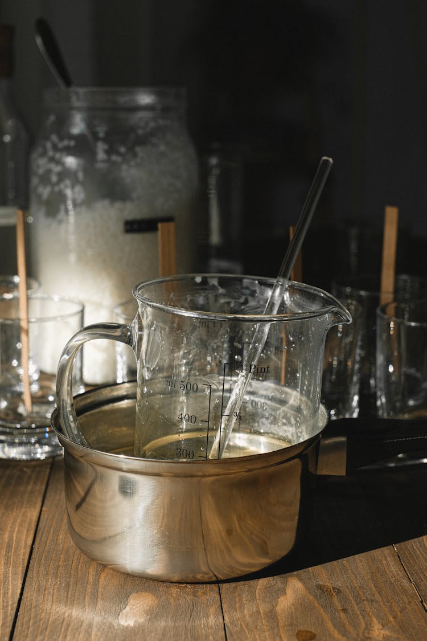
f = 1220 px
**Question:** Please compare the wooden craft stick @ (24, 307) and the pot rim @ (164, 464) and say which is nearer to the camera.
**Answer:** the pot rim

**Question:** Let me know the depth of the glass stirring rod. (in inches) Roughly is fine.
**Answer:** 25 inches

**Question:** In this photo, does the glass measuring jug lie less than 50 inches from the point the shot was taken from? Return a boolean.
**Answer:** true

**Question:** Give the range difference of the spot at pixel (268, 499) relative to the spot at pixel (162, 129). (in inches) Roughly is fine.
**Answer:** -9 inches

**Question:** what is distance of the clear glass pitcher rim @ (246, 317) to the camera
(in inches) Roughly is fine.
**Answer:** 22 inches

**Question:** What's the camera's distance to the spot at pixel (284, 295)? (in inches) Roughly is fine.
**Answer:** 25 inches

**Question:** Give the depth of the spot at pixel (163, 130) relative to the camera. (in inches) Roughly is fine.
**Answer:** 32 inches

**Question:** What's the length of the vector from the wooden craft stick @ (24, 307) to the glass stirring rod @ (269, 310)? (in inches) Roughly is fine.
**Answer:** 6 inches

